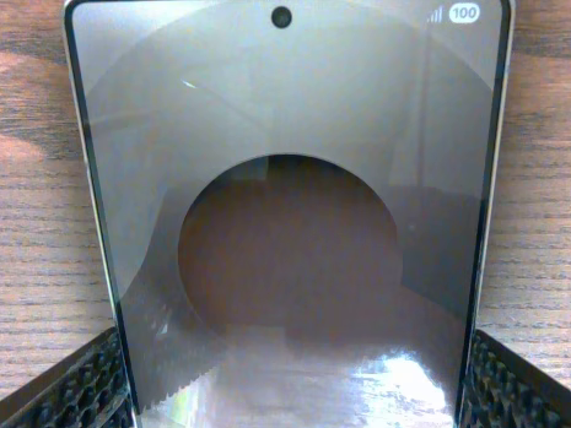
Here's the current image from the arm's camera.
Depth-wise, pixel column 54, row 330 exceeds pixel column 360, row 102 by 2.7 centimeters.
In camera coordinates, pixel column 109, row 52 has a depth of 7.3 centimeters.
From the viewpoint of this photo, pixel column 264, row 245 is 8.4 centimeters away.
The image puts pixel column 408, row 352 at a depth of 8.9 centimeters.
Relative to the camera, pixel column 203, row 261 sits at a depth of 8.6 centimeters.
